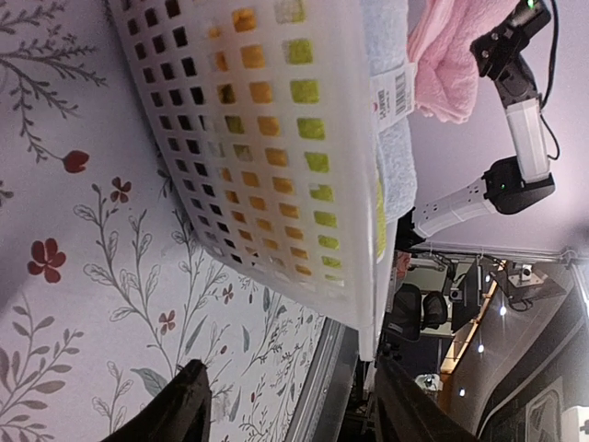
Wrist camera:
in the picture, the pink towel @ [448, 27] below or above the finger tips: above
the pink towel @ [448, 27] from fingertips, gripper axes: 0.12 m right, 0.14 m up and 0.17 m forward
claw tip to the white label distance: 0.14 m
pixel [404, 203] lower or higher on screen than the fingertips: higher
